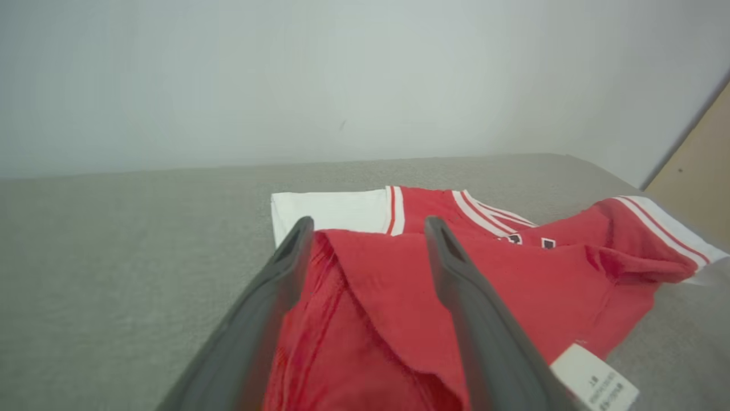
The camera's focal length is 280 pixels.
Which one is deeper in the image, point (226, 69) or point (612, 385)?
I'd go with point (226, 69).
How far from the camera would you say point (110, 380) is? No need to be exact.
It's about 134 millimetres away.
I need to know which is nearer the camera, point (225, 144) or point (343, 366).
Point (343, 366) is nearer the lens.
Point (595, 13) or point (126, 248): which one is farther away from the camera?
It would be point (595, 13).
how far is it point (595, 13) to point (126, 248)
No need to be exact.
830 millimetres or so.
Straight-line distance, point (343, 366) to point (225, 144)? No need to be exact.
They're about 421 millimetres apart.
